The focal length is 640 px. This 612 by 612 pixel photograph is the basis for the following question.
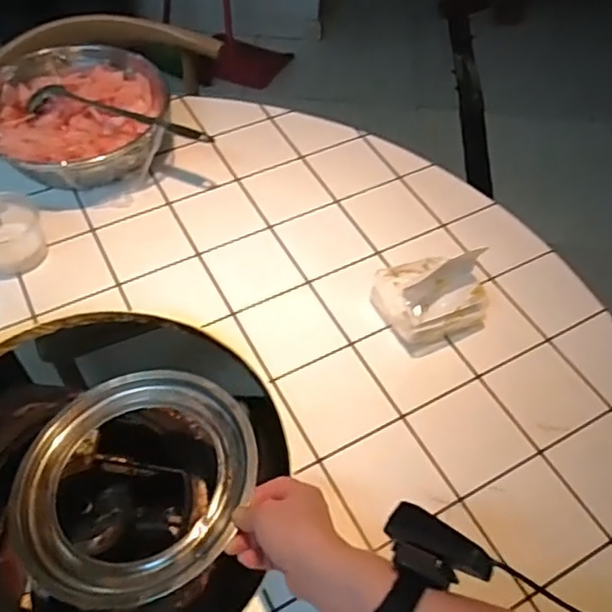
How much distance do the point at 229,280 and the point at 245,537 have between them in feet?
1.06

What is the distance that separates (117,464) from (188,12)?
5.974 feet

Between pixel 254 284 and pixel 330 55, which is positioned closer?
pixel 254 284

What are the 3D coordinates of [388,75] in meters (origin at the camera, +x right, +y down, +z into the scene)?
(0.303, -0.852, 2.350)

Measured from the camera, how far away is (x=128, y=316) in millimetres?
732

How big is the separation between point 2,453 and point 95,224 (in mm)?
296

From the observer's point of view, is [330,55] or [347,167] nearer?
[347,167]

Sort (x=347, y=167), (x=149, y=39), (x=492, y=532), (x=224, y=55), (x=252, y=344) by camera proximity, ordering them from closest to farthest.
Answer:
(x=492, y=532), (x=252, y=344), (x=347, y=167), (x=149, y=39), (x=224, y=55)

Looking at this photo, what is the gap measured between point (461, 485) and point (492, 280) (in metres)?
0.27

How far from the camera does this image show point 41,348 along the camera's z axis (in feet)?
3.60

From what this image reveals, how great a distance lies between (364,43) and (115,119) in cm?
175.8

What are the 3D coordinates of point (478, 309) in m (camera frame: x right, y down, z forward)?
(0.196, 0.004, 0.720)

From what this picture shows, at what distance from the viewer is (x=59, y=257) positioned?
2.534 ft

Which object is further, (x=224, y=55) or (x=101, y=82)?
(x=224, y=55)

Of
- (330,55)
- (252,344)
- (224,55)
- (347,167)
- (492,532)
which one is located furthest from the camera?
(330,55)

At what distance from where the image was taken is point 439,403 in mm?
671

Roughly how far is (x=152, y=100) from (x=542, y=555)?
737 mm

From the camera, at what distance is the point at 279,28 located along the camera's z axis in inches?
91.83

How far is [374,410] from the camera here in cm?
66.5

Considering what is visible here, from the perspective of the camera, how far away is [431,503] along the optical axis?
0.61 metres

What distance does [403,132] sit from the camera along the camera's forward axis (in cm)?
221.4

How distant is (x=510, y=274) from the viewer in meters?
0.76

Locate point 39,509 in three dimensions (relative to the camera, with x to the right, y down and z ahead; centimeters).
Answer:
(-24.1, 18.4, 57.5)
